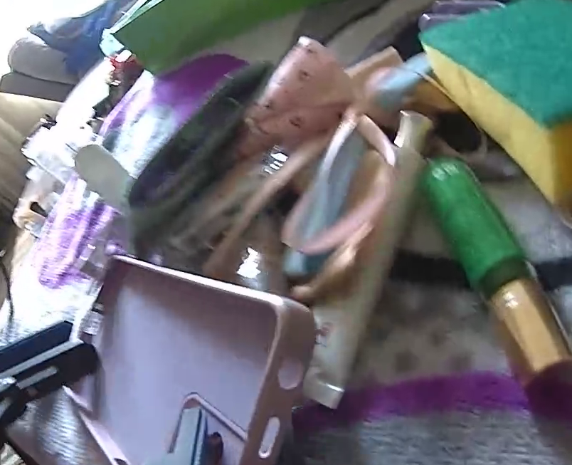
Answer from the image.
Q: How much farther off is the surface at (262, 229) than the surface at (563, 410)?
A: 0.080 metres
